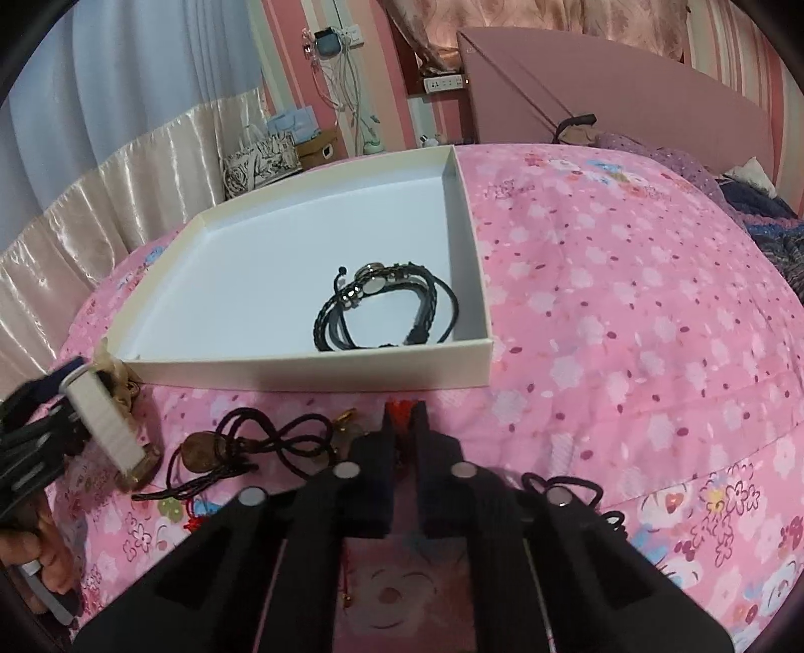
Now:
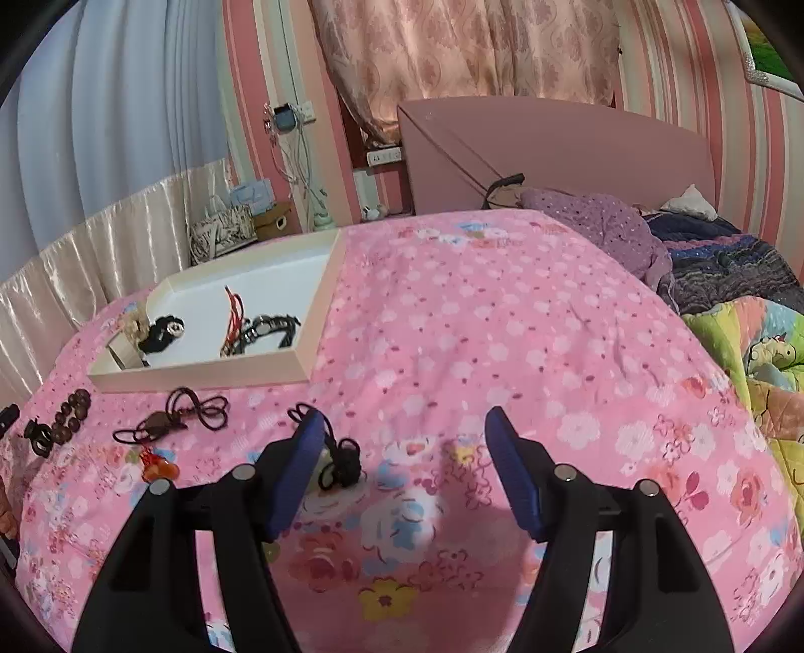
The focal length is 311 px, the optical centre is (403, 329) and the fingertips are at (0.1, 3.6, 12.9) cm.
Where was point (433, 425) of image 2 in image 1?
[688, 463]
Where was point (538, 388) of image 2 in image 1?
[759, 403]
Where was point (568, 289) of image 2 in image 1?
[740, 270]
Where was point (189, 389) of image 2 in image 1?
[258, 410]
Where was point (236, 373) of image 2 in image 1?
[355, 375]
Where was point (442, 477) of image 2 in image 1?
[699, 536]
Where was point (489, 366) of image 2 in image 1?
[718, 371]
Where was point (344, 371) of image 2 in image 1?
[550, 371]
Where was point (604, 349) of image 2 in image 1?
[787, 357]
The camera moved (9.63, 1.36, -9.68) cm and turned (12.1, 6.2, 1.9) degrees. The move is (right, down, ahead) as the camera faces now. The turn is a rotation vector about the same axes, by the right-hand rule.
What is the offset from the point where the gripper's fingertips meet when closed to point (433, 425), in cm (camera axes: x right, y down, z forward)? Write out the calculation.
In image 1: (688, 463)
Lens distortion: too large to triangulate
Depth by eye ≈ 17.5 cm
Right of the camera ≈ 1.8 cm
Down from the camera ≈ 5.6 cm
Offset = (right, down, depth) - fingertips = (1.8, 5.6, 17.5) - (0.1, 3.6, 12.9) = (1.7, 2.0, 4.6) cm
Between the fingers? no
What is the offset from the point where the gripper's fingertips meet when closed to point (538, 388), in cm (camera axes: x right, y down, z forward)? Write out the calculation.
In image 1: (759, 403)
Lens distortion: too large to triangulate
Depth by eye ≈ 18.1 cm
Right of the camera ≈ 8.6 cm
Down from the camera ≈ 3.7 cm
Offset = (right, down, depth) - fingertips = (8.6, 3.7, 18.1) - (0.1, 3.6, 12.9) = (8.5, 0.1, 5.2) cm
Between the fingers? no
